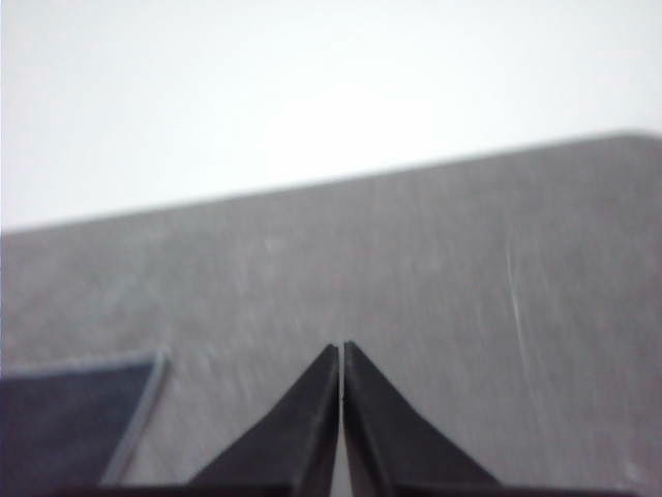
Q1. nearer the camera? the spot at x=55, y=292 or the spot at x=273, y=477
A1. the spot at x=273, y=477

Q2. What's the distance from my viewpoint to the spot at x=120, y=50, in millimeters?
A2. 659 mm

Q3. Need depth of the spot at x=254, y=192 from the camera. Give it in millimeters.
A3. 753 mm

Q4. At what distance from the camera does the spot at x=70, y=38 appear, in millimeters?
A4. 652 mm

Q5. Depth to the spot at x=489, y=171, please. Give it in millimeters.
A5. 661 mm

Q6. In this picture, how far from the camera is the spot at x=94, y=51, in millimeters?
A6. 659 mm

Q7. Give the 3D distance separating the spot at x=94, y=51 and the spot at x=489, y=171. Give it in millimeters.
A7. 580 mm

